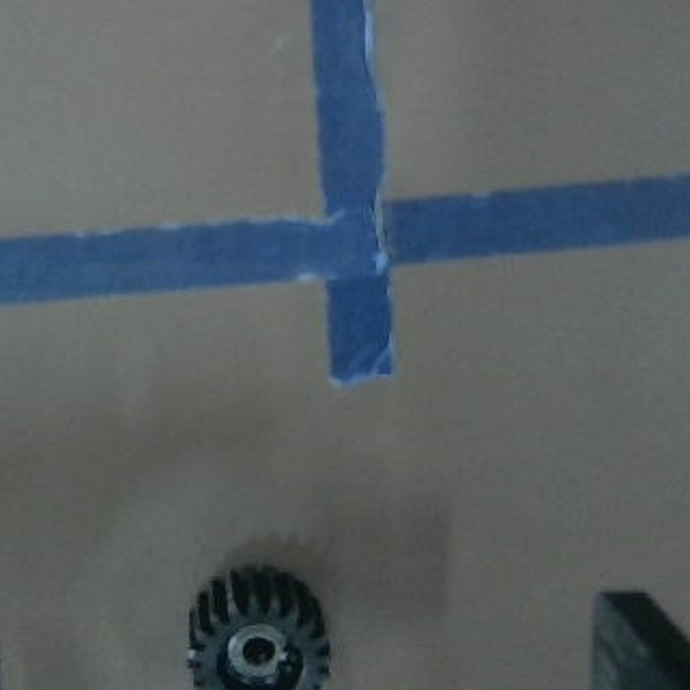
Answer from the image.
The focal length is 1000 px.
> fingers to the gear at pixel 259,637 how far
Around 0.3 inches, I'd say.
